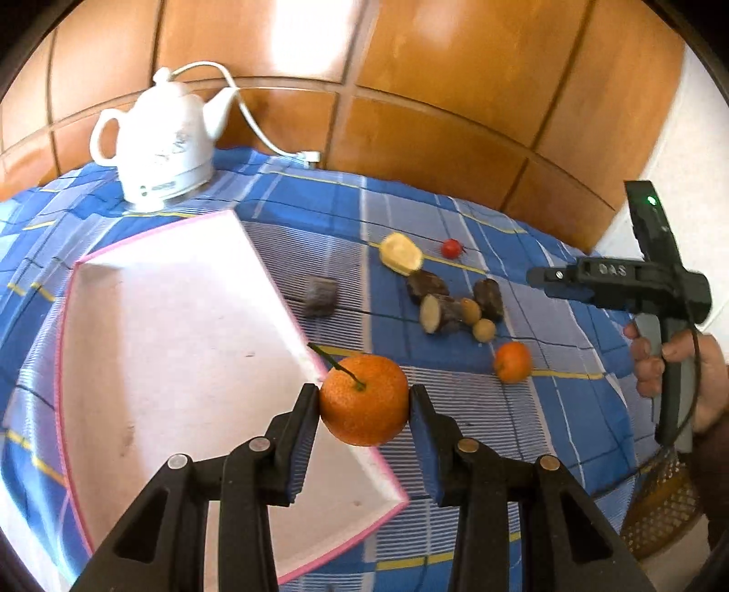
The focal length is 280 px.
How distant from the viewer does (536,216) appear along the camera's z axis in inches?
21.36

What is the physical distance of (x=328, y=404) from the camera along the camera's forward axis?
0.335 feet

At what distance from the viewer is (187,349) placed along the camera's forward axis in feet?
0.581

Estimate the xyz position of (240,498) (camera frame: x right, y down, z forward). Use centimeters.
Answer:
(-2.9, 4.3, 5.2)

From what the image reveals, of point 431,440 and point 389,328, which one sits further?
point 389,328

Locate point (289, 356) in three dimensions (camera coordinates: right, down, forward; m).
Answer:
(-0.053, 0.028, 0.195)

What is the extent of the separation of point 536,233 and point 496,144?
0.733 feet

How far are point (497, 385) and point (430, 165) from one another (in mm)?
425

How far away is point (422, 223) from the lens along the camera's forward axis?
1.276ft

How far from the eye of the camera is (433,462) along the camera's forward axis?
70mm

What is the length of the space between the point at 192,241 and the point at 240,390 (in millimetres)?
174

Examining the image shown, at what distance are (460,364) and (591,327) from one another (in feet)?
0.993

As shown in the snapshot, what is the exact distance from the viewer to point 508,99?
0.344 m

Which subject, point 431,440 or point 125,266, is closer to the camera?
point 431,440

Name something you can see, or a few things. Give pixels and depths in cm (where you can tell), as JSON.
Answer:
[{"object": "wicker basket", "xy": [661, 506]}, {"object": "pale yellow slice", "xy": [401, 254], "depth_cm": 28.5}, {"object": "orange mandarin", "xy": [363, 400], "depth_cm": 9.8}, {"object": "white pink-rimmed tray", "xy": [182, 346], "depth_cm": 17.7}, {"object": "red cherry tomato", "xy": [451, 248], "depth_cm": 33.9}, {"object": "white ceramic kettle", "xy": [160, 141], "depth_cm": 22.0}]

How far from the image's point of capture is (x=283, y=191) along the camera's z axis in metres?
0.353

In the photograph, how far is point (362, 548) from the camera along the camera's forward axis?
124 millimetres

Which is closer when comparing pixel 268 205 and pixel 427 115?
pixel 268 205
